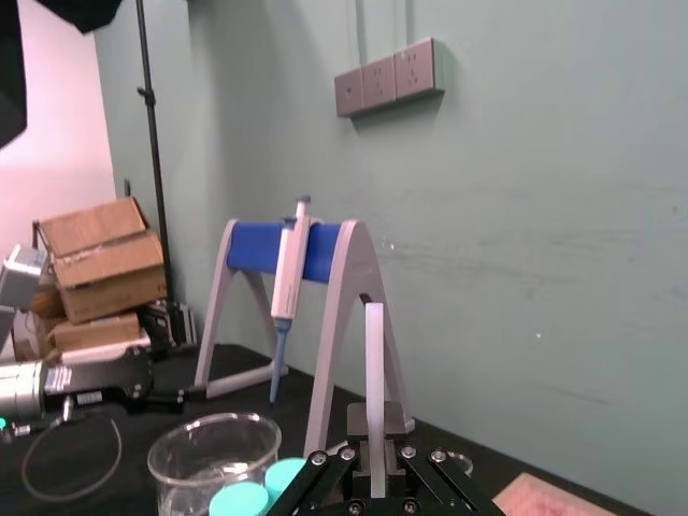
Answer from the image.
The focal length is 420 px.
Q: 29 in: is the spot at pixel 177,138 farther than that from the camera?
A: yes
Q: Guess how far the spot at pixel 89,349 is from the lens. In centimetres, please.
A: 159.6 cm
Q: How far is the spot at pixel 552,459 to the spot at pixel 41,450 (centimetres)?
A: 76.0 cm
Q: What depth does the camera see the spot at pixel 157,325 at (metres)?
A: 1.739 m
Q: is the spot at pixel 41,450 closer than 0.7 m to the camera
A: yes
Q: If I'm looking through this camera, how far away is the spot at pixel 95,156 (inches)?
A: 91.4 in
